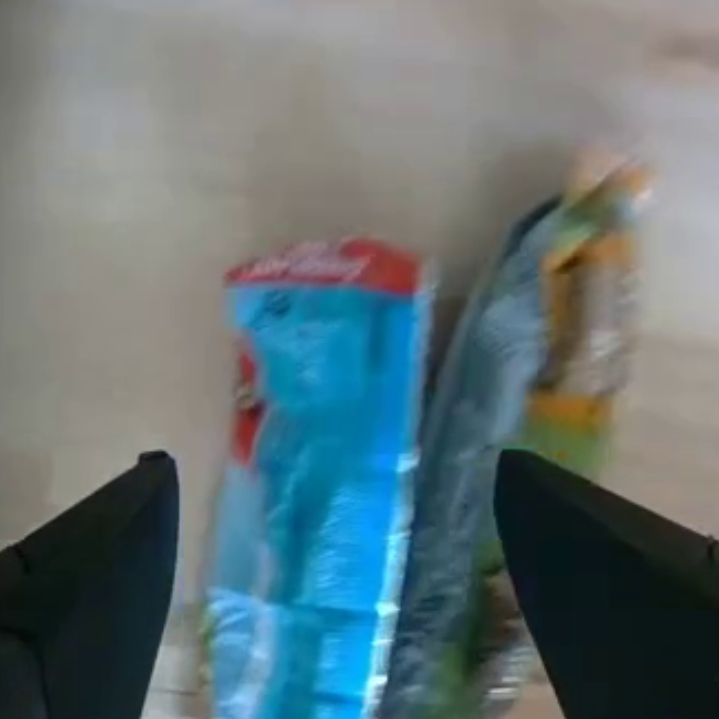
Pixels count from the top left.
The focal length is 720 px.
Operator: Nudging the silver-green bar at (523, 417) so it sits further from the image's vertical centre line means moving it which way, left or right?
A. right
B. left
Robot: A
Operator: In a mirror-image copy of this picture, where would the bright blue bar at (313, 483) be relative to the silver-green bar at (523, 417): left or right?
A. right
B. left
Robot: A
